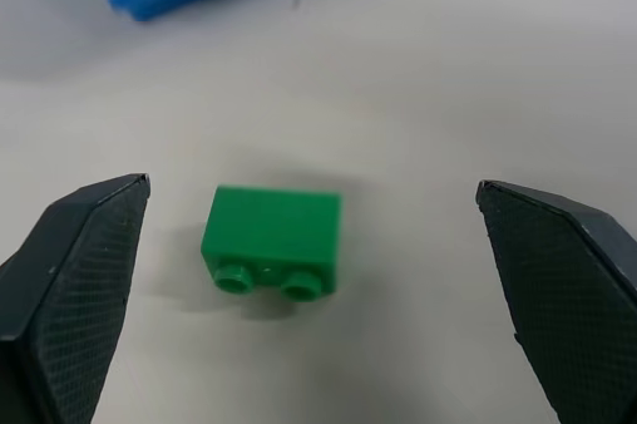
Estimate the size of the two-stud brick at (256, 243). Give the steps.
Physical span: about 3.0 cm
Edges: (202, 240), (337, 248)
Span in pixels = sqrt((337 - 202)^2 + (248 - 240)^2) = 135 px
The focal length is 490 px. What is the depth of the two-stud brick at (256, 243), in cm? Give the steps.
Depth = focal length * physical span / span in pixels = 490 * 3.0 / 135 = 10.9 cm
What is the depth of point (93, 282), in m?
0.072
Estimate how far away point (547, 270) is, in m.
0.076
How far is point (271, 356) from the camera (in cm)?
10.8
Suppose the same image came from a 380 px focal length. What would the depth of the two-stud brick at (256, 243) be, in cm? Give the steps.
Depth = focal length * physical span / span in pixels = 380 * 3.0 / 135 = 8.4 cm
